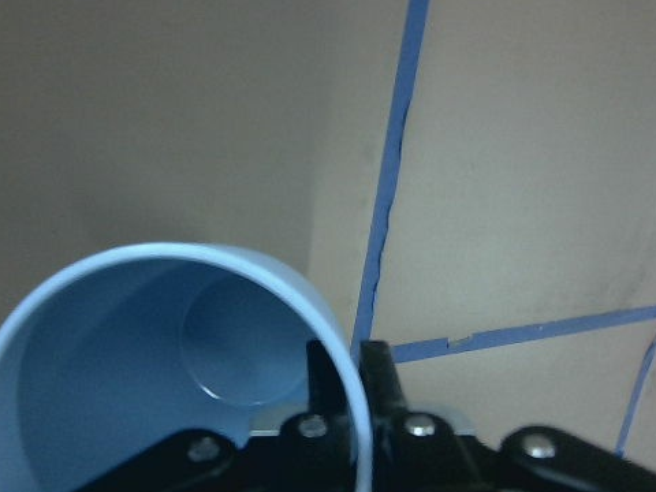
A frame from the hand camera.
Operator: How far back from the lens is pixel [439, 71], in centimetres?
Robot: Depth: 26.0 cm.
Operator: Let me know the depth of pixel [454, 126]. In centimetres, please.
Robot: Approximately 27.3 cm.
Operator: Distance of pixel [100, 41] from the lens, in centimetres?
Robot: Maybe 18.7 cm.
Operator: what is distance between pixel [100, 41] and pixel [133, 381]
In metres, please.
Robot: My estimate is 0.103 m.
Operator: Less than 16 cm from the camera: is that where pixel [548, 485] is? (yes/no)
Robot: yes
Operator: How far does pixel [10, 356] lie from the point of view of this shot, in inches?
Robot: I'd estimate 5.7 in.
